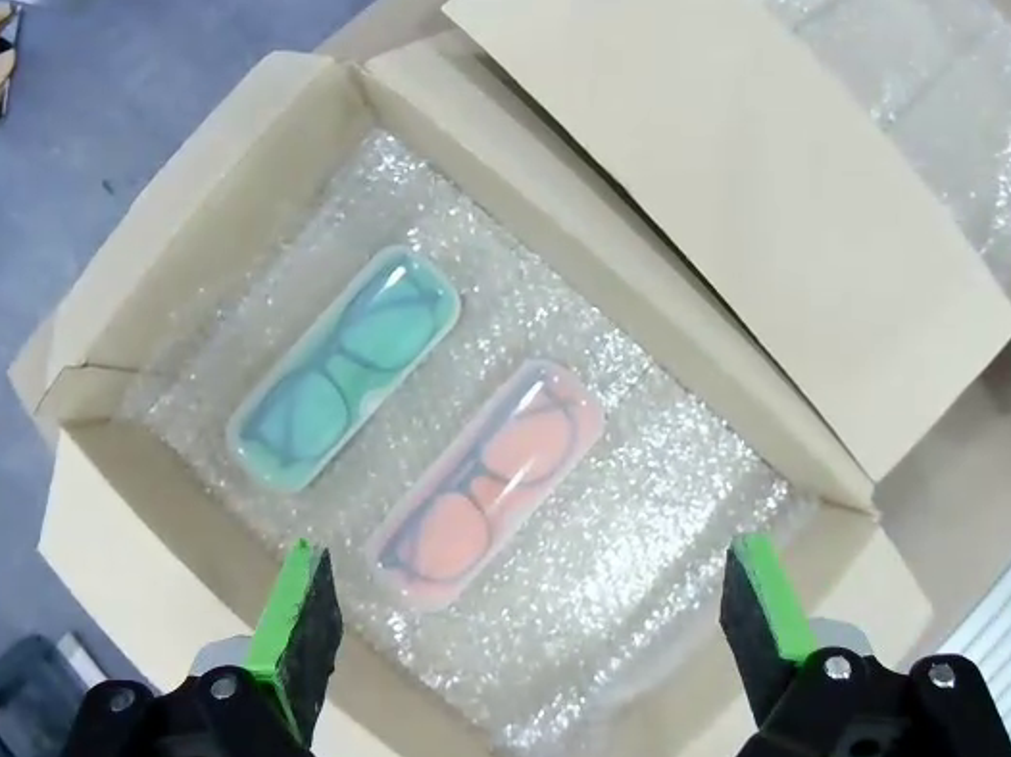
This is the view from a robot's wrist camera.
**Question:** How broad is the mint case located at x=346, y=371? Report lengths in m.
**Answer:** Just about 0.064 m.

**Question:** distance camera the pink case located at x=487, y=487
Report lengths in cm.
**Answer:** It's roughly 41.4 cm from the lens.

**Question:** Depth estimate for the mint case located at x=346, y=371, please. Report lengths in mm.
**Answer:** I'd estimate 417 mm.

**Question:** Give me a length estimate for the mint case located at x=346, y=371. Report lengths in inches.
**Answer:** About 6.8 in, I think.

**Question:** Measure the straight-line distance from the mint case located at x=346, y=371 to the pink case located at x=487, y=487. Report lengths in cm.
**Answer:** Close to 11.0 cm.

